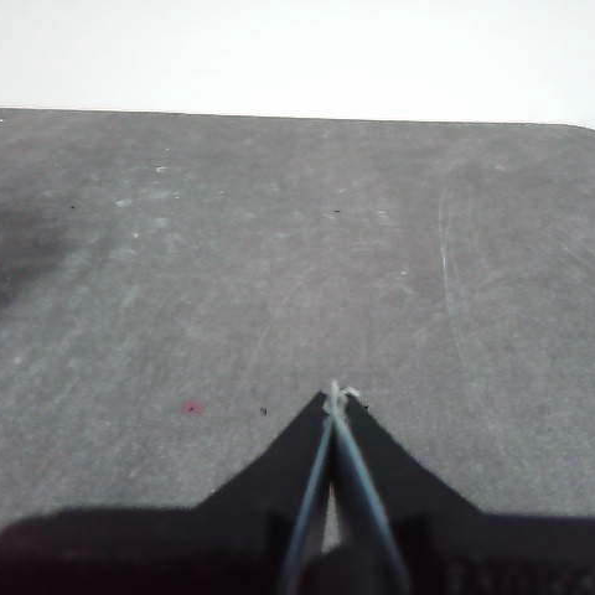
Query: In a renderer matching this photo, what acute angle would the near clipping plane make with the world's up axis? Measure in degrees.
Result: 34
